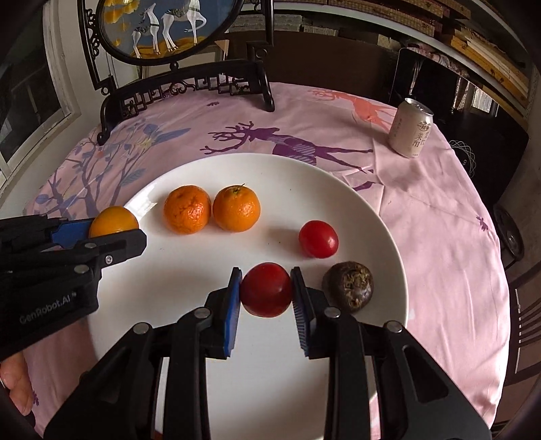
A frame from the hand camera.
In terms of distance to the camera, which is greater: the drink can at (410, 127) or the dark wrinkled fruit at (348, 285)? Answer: drink can
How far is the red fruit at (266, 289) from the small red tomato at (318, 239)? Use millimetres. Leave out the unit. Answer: 70
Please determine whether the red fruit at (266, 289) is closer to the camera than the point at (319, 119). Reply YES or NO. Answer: YES.
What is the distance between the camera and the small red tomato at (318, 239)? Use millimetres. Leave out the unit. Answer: 155
